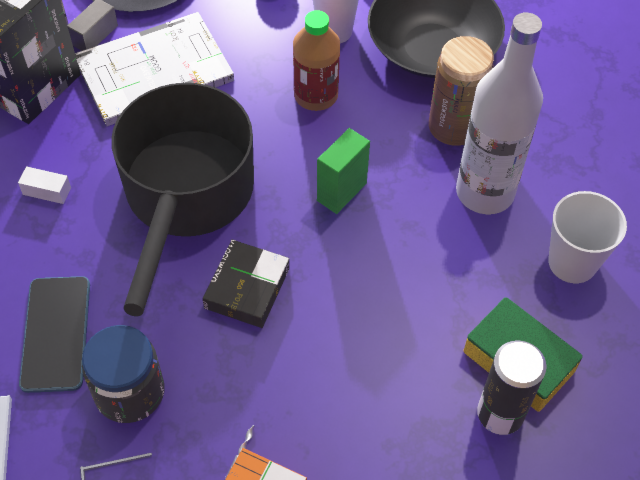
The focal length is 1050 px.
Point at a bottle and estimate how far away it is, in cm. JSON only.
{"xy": [502, 124], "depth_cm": 117.0}
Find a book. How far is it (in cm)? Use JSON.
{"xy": [152, 63], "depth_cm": 143.0}
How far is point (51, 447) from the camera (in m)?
1.152
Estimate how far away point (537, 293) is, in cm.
126.1
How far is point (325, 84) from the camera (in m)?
1.366
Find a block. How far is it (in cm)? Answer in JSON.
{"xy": [44, 185], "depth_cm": 130.7}
